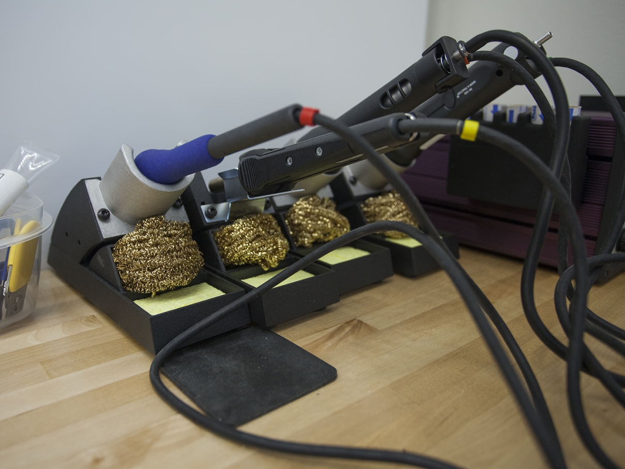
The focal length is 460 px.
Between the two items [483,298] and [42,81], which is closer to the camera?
[483,298]

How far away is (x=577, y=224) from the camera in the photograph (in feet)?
1.01

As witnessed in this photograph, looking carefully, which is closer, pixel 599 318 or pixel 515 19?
pixel 599 318

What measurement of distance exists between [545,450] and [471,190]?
483 millimetres

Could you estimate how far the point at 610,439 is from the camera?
0.32 meters

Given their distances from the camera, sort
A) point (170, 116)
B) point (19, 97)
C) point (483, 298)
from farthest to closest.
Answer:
point (170, 116) > point (19, 97) > point (483, 298)

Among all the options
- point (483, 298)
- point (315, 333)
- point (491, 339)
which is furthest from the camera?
point (315, 333)

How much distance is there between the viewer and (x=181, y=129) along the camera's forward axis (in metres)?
0.72

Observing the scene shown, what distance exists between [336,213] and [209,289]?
0.70ft

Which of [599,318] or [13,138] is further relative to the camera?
[13,138]

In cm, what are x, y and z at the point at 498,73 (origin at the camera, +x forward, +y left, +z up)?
(50, -20, 18)

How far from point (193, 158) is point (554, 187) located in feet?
0.96

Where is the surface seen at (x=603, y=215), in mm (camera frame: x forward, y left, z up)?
(574, -361, 23)

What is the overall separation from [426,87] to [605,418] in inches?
12.5

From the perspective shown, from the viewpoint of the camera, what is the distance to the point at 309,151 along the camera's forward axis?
16.8 inches

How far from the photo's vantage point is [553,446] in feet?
0.83

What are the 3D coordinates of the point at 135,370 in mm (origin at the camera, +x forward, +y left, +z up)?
(412, 159, -122)

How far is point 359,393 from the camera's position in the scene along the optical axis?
37 centimetres

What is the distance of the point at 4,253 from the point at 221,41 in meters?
0.45

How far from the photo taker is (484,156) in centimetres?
65

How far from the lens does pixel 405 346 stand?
0.45 m

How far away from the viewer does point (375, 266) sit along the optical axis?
59 centimetres

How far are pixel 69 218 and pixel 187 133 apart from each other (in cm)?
25
